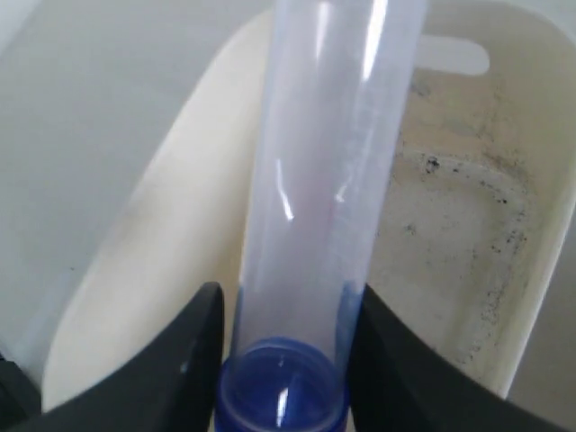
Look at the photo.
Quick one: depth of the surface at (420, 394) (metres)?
Close to 0.069 metres.

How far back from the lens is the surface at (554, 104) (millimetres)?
That's 190 millimetres.

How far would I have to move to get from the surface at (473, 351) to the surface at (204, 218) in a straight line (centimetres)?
My estimate is 17.5 centimetres.

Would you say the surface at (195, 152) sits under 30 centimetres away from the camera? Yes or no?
yes

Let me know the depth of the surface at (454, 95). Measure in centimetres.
25.3 centimetres.

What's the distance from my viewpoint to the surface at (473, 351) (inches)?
Somewhere near 10.2 inches.

